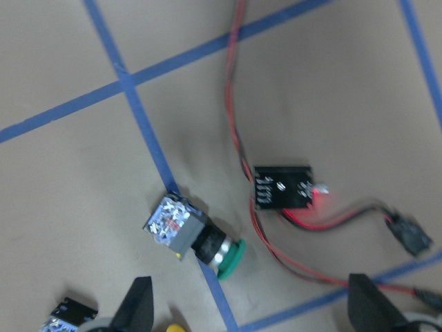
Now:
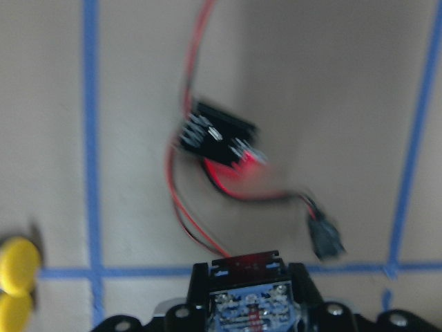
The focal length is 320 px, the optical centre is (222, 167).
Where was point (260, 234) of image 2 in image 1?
[352, 252]
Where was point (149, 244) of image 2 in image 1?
[266, 294]
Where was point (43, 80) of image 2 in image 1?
[145, 201]
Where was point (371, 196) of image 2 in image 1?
[433, 183]
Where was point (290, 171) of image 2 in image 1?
[354, 191]
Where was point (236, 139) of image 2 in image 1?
[301, 183]
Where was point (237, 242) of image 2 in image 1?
[336, 266]
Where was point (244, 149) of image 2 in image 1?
[309, 188]
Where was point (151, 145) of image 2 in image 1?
[238, 216]
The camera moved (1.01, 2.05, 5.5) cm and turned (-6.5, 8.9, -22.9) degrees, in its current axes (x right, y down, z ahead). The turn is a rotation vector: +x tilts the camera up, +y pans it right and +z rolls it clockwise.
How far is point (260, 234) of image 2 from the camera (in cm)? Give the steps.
In image 1: (352, 252)
Lens distortion: small
Without the rotation = (352, 252) rotated by (6.5, -8.9, 22.9) degrees = (263, 243)
Shift in y = 243 - 234 = 9 px, too small to triangulate
Depth ≈ 25.1 cm
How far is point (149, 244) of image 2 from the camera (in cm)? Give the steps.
In image 1: (266, 294)
Lens distortion: small
Without the rotation = (266, 294) rotated by (6.5, -8.9, 22.9) degrees = (173, 252)
Shift in x = 173 - 149 = 24 px
Pixels from centre = 173 - 222 = -49 px
Depth = (focal length × move right - pixels from centre × move ahead) / shift = (320 × 1.01 - (-49) × 5.5) / 24 = (323.2 - (-269.5)) / 24 = 592.7 / 24 = 24.7 cm
